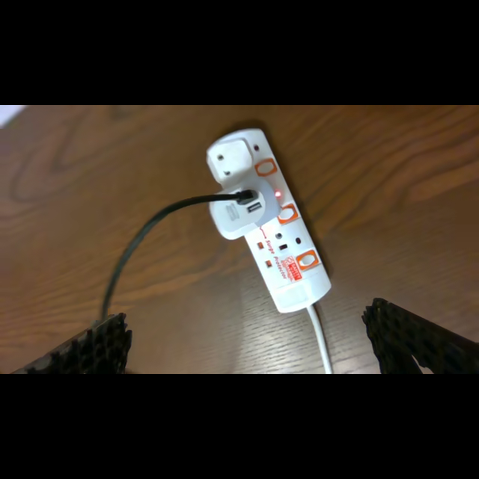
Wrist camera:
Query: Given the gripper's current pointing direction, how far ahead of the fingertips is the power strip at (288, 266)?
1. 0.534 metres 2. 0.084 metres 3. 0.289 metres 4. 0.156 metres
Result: 4. 0.156 metres
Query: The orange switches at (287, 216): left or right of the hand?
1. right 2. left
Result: 1. right
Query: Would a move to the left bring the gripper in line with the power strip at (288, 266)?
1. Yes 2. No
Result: 2. No
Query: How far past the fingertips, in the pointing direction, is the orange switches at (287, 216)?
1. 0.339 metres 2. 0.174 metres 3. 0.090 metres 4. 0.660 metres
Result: 2. 0.174 metres
